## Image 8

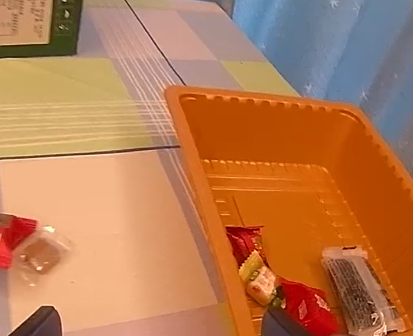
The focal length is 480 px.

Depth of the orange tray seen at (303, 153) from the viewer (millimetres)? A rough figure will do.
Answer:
484
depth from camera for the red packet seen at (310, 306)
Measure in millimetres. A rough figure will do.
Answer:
315
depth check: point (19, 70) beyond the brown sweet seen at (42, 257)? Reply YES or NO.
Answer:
YES
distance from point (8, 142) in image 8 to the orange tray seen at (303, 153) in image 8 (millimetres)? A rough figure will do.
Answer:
288
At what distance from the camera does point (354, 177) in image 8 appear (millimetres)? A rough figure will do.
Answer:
460
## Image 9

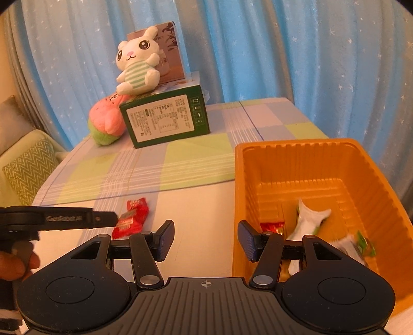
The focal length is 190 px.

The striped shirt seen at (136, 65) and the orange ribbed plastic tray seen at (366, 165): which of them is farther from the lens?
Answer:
striped shirt
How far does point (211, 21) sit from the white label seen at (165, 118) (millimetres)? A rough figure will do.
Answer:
417
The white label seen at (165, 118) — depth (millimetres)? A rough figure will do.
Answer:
435
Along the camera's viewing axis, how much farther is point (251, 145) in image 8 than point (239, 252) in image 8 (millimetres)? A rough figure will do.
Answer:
104
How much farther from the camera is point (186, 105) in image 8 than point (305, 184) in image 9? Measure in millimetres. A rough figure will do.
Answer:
133
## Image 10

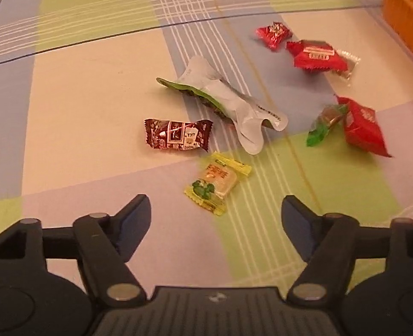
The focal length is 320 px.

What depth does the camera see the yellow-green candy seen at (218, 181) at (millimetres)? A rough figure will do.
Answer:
223
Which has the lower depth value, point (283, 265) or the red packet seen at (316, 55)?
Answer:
point (283, 265)
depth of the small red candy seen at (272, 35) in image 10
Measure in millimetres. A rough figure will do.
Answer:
308
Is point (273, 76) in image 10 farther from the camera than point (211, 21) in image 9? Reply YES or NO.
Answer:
NO
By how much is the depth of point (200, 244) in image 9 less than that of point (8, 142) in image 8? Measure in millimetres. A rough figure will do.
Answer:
156
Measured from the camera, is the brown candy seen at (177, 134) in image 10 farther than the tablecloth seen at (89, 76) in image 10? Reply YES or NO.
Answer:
NO
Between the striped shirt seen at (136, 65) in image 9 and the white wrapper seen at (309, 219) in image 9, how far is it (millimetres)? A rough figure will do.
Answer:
466
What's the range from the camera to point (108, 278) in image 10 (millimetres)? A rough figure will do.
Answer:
69
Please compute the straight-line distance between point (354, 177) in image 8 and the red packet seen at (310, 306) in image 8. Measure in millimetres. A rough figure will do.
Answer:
184
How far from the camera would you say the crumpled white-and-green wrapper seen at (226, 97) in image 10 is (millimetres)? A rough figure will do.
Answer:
248
